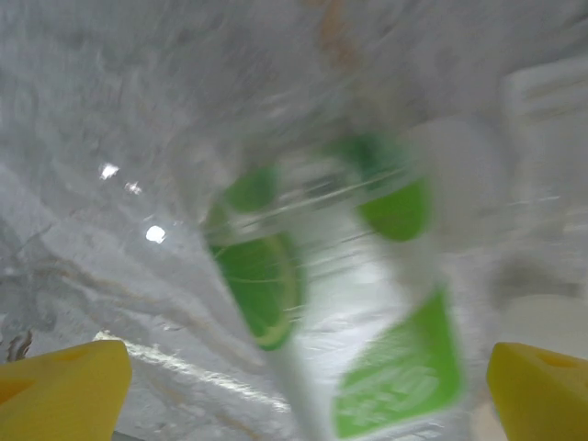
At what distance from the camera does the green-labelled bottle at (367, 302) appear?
From the viewpoint of this photo, the green-labelled bottle at (367, 302) is 9 centimeters away.
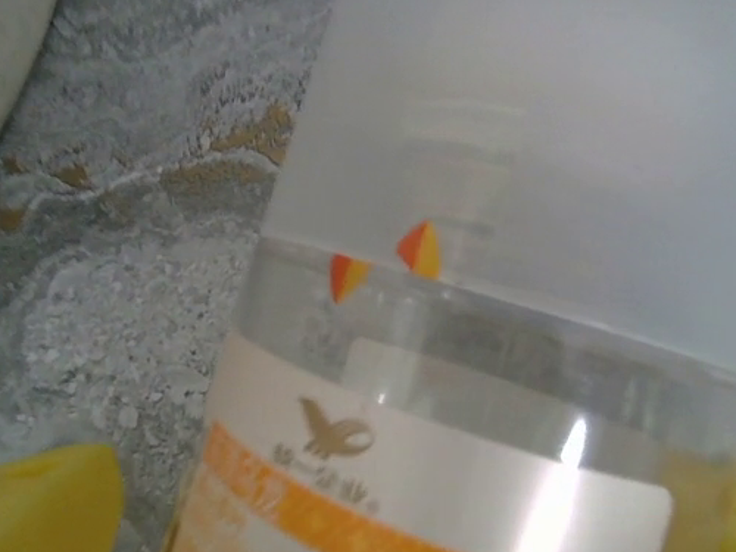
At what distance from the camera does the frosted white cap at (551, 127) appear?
From the viewpoint of this photo, the frosted white cap at (551, 127) is 5 centimeters away.
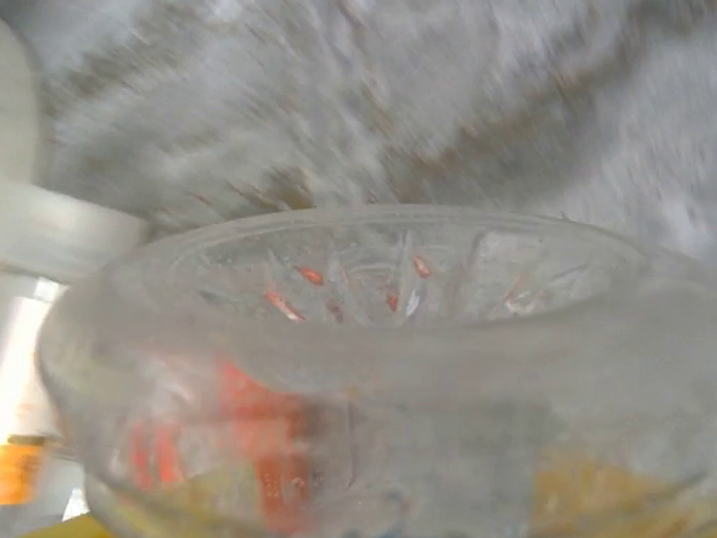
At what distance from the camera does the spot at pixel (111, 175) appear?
From the viewpoint of this photo, the spot at pixel (111, 175) is 29 centimeters away.
